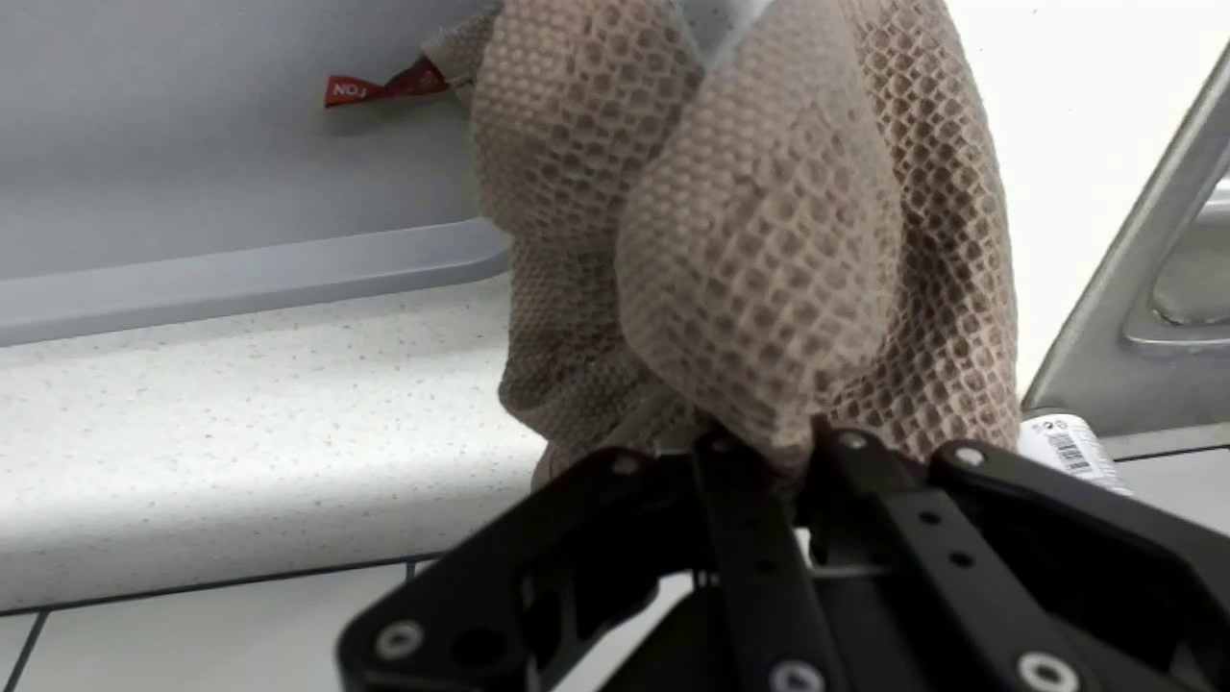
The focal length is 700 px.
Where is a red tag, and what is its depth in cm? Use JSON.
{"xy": [420, 80], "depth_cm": 24.9}
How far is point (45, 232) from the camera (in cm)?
26.2
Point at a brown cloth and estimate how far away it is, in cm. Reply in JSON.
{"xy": [750, 208], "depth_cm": 11.7}
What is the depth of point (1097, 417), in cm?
48.3
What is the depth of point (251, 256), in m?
0.281
